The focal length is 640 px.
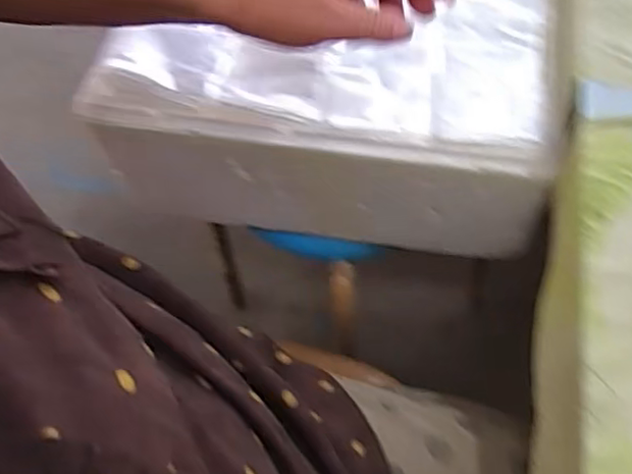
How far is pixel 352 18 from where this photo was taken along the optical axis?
15.30 inches

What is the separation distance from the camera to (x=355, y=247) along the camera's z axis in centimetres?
66.7

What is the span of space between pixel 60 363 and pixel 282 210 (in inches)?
16.48

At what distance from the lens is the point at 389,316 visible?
3.635 ft

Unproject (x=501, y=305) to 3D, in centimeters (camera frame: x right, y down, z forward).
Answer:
(31.5, 11.5, 103.6)

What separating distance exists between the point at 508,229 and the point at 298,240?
222 mm

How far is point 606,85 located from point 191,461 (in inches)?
15.79

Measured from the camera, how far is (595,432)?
13.32 inches

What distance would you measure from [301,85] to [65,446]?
0.40 meters

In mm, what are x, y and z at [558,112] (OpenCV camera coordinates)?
(200, -102, 501)

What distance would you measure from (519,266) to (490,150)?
1.844 feet

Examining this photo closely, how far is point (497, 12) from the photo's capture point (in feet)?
1.85

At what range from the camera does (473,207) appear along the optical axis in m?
0.55

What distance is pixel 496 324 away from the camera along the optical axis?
1043 mm

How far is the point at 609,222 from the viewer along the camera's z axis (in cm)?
40.3

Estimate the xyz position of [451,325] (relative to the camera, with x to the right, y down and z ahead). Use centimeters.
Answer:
(23.7, 15.3, 107.3)

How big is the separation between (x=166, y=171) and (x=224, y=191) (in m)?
0.06
